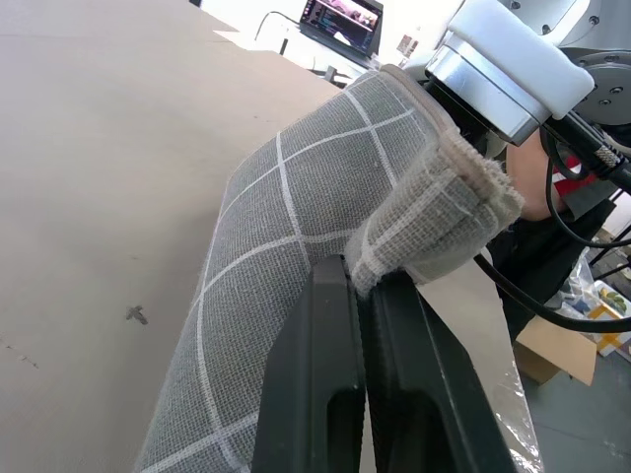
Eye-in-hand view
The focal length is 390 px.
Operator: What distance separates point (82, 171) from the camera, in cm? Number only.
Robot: 18.6
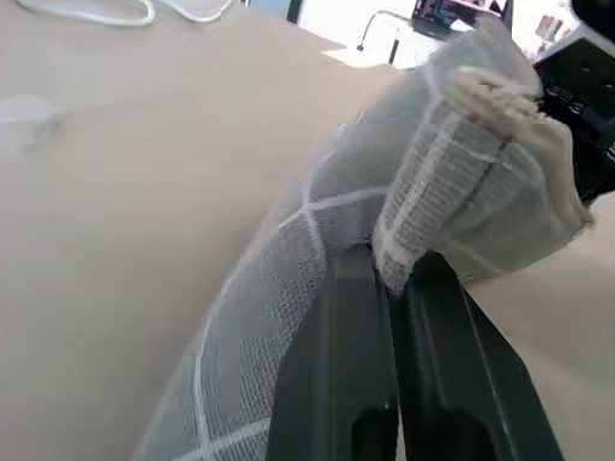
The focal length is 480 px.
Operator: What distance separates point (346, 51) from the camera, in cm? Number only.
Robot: 65.6
